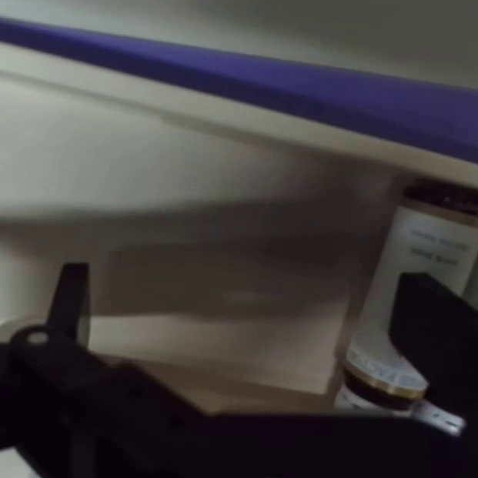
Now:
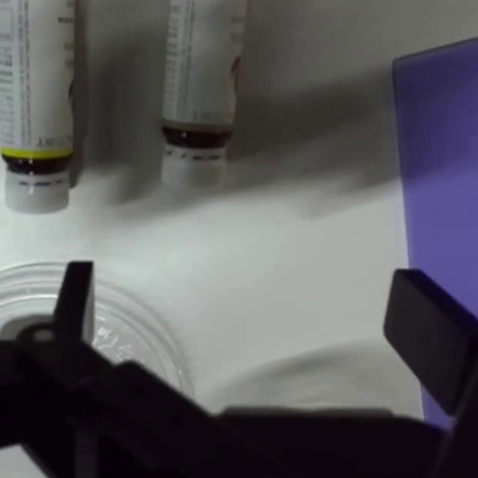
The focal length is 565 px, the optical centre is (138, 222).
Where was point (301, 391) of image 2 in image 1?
out of view
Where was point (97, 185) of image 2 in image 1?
out of view
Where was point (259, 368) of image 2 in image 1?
out of view
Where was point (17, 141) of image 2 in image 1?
out of view
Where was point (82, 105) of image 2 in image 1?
out of view
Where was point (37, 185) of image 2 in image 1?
out of view
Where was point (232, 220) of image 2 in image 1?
out of view
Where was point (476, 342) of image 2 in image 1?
on the gripper
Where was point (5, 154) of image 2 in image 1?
out of view
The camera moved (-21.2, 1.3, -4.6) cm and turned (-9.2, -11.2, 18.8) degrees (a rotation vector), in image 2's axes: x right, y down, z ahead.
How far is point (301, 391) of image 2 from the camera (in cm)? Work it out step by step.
Match in image 1: out of view, so can't triangulate
Depth by eye ≈ 24.1 cm
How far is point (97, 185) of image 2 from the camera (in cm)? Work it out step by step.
Match in image 1: out of view, so can't triangulate
Depth by eye ≈ 20.6 cm
